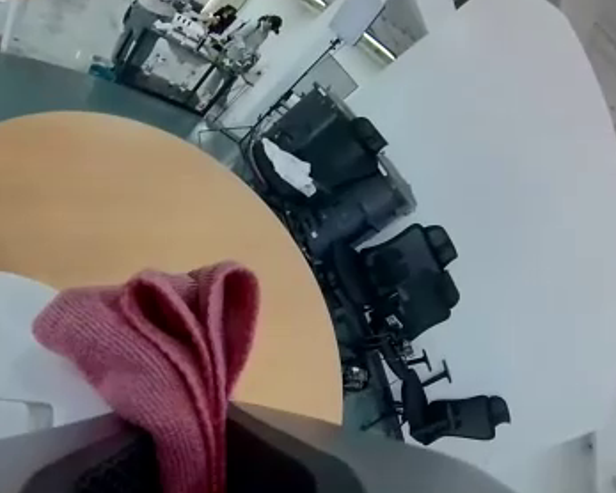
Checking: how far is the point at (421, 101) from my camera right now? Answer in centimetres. About 277.5 centimetres.
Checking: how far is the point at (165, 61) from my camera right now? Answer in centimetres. About 213.0 centimetres.
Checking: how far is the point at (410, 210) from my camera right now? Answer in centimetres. About 242.3 centimetres.
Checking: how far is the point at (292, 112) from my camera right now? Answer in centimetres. About 255.5 centimetres.
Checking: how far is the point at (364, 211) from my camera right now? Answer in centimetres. About 227.1 centimetres.
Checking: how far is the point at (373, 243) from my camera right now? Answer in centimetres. About 263.6 centimetres.
